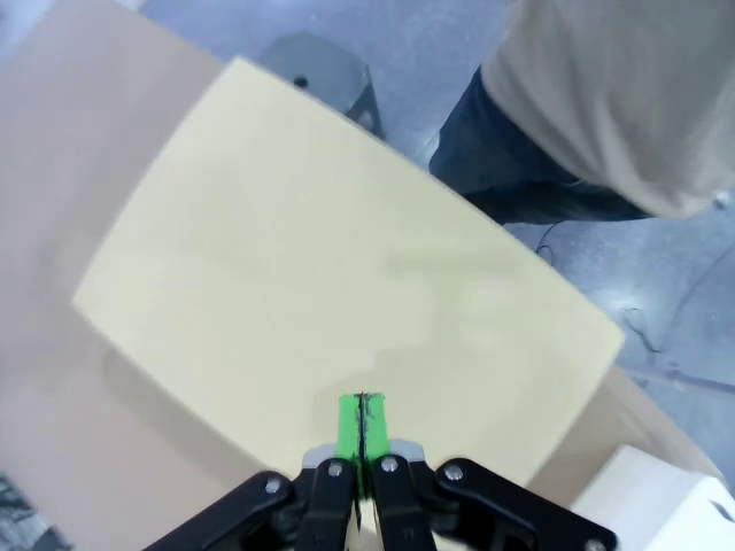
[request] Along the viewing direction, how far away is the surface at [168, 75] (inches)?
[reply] Somewhere near 15.9 in.
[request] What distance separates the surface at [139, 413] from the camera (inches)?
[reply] Looks like 16.4 in.
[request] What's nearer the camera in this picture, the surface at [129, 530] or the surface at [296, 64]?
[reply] That's the surface at [129, 530].
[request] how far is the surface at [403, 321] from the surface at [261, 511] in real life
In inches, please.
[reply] I'd say 6.6 in.
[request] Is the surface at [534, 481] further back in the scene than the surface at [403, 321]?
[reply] yes
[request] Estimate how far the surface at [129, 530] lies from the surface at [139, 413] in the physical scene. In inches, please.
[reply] 7.4 in or so.
